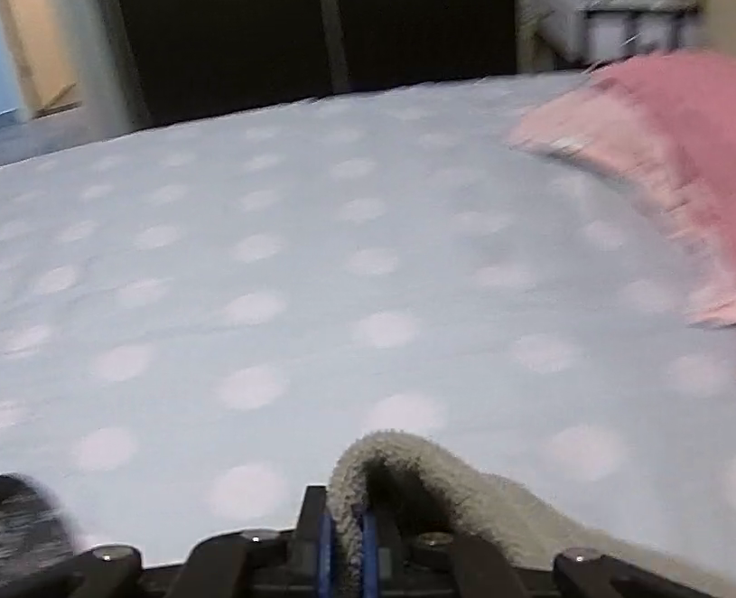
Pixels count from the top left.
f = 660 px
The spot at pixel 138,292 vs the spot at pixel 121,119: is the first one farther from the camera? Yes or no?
no
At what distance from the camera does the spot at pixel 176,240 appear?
1065 millimetres
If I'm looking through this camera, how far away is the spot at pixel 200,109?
2396 millimetres
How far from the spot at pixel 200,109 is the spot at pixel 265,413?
1923 millimetres
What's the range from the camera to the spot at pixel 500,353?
773 millimetres
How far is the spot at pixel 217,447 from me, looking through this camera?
703 millimetres
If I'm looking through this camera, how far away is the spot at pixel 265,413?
736 millimetres
